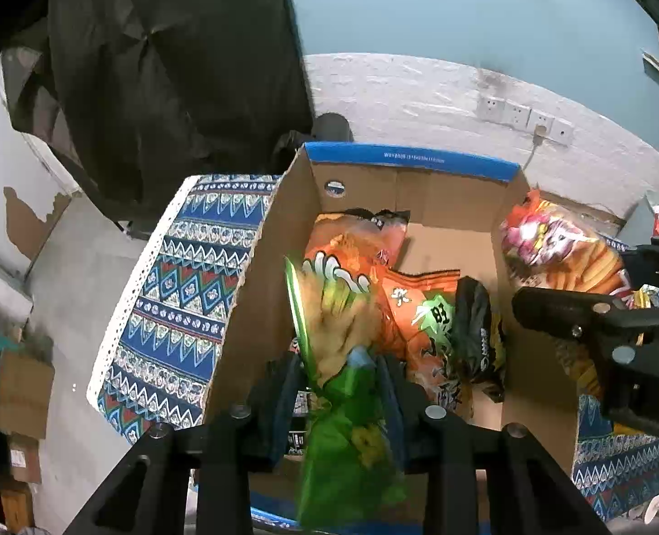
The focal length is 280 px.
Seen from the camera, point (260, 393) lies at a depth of 8.3 cm.
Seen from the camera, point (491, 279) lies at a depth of 26.8 cm.
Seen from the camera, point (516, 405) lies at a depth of 16.7 cm.
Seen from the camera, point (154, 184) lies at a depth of 51.8 cm.
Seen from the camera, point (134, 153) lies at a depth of 43.1 cm.
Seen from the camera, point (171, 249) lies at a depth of 34.3 cm.
